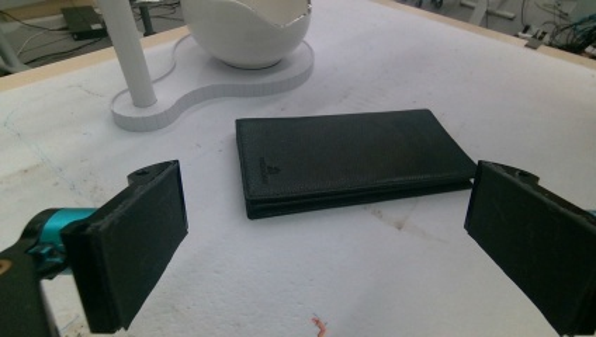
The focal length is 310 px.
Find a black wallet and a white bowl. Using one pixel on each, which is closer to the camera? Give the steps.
Black wallet: pixel (324, 162), depth ≈ 23.3 cm
White bowl: pixel (249, 31), depth ≈ 28.3 cm
Depths: 23.3 < 28.3
Closer to the camera: black wallet
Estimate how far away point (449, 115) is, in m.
0.330
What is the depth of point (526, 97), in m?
0.378
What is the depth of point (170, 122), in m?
0.280
